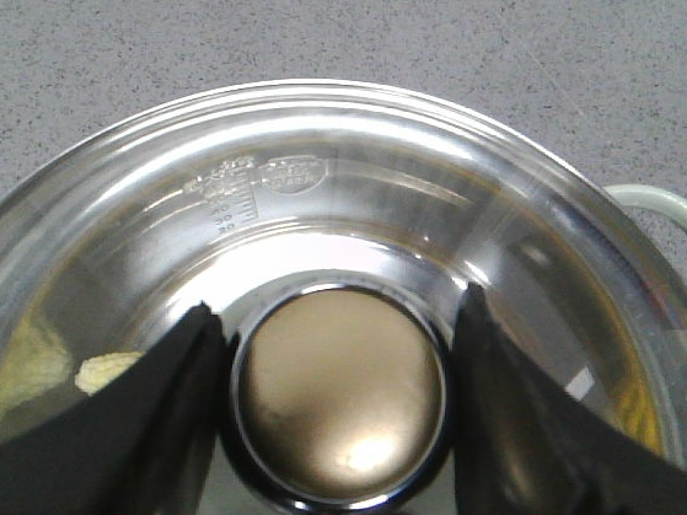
Question: Is the point at <80, 38> farther from the camera than the point at <301, 250>? Return a boolean.
Answer: true

Question: What's the distance to the point at <157, 64> from the camera position? A rough figure will do. Tell me briefly.
Answer: It's 388 mm away.

Question: What's the range from the camera to the point at <467, 118>? A rough figure will do. Tell me briefly.
Answer: It's about 213 mm away.

Question: Determine whether the point at <176, 425> or the point at <406, 295> is closer to the camera. Tell me briefly.
Answer: The point at <176, 425>, it seems.

